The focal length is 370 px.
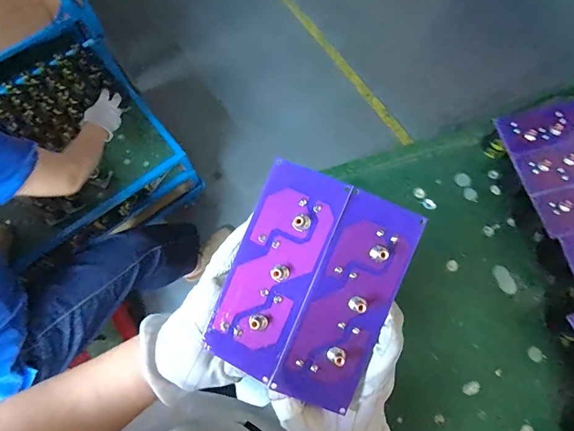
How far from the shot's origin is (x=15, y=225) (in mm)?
1095

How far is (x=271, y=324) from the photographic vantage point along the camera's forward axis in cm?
24.2

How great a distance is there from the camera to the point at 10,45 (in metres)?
1.10

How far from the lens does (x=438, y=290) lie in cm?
46.9

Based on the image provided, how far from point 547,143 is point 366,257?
38.3 cm

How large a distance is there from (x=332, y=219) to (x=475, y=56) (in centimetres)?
227.0

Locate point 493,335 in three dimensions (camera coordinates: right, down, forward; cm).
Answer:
(25.2, 14.7, 45.4)

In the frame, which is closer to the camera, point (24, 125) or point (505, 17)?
point (24, 125)

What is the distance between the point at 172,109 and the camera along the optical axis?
1.75 m

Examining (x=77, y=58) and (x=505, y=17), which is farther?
(x=505, y=17)

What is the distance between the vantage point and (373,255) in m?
0.24

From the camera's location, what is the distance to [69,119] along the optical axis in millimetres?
1158

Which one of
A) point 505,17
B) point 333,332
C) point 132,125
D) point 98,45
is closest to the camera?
point 333,332

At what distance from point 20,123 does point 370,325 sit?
4.225ft

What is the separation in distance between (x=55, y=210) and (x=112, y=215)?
152mm

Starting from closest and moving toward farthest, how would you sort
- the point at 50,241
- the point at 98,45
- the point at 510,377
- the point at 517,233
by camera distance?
the point at 510,377 < the point at 517,233 < the point at 50,241 < the point at 98,45

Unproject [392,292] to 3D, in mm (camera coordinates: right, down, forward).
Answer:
(68, 50, 239)

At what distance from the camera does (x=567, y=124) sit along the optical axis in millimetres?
480

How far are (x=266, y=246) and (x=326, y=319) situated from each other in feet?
0.20

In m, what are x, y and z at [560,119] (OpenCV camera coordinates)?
(0.355, -0.125, 0.485)

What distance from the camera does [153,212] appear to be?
130.4 cm

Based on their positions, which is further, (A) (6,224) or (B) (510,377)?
(A) (6,224)

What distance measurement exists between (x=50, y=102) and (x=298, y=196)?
1210mm
